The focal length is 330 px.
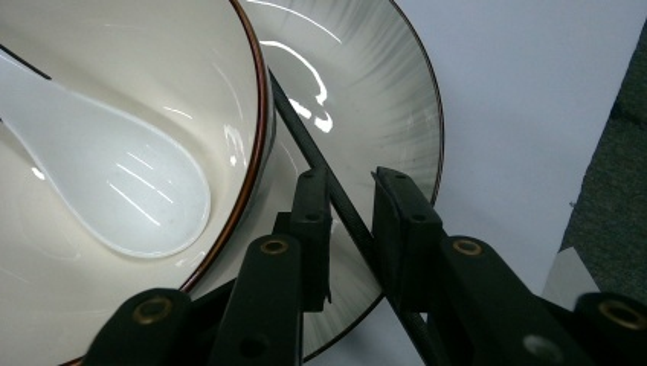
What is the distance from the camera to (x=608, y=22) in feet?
0.522

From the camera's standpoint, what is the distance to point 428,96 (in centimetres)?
12.3

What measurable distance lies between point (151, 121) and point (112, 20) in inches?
1.45

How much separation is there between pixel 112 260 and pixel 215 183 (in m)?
0.046

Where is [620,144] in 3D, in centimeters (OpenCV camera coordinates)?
(70.2, -9.1, 77.8)

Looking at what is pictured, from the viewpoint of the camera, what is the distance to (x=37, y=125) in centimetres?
10.2

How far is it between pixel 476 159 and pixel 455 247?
90 millimetres

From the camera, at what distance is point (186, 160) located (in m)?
0.118

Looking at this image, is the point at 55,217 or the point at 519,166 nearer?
the point at 55,217

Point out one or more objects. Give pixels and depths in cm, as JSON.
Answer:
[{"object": "spoon", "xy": [130, 189], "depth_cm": 11.4}, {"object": "plate", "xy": [366, 84], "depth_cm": 14.0}, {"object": "bowl", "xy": [153, 61], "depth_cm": 12.4}]

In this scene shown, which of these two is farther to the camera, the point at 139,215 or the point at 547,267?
the point at 547,267

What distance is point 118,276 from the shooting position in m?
0.119

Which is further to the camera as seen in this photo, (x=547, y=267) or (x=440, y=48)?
(x=440, y=48)

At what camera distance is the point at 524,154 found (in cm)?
14.7

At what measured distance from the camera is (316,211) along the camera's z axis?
0.264 ft

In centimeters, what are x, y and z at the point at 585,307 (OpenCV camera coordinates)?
(4.6, 2.2, 5.8)

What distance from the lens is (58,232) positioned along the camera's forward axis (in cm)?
11.9

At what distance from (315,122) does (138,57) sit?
72 millimetres
